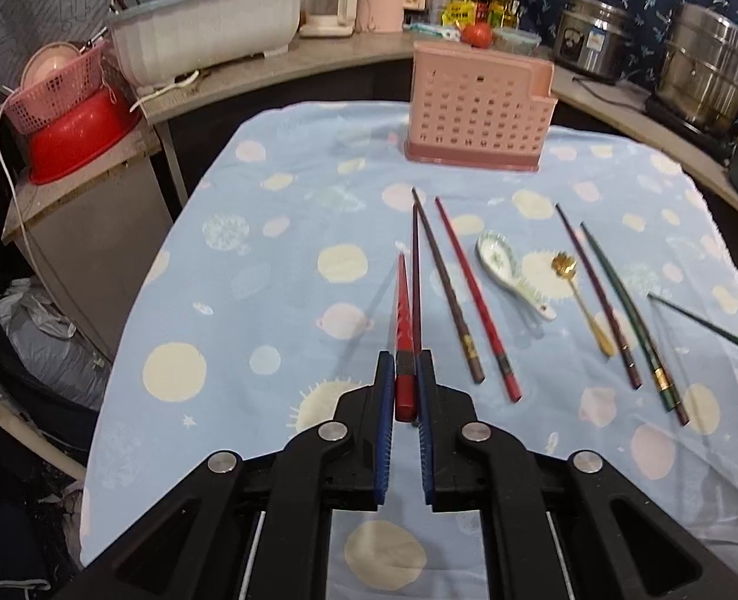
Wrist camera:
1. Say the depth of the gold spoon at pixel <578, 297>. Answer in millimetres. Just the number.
304
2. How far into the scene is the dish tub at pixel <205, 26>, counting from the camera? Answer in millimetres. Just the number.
466
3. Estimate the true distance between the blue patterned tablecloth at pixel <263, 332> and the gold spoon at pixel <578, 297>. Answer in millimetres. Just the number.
285
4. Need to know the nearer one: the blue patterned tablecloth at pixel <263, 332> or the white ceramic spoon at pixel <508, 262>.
blue patterned tablecloth
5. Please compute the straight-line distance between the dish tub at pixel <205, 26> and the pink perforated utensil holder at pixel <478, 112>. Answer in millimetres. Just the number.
518
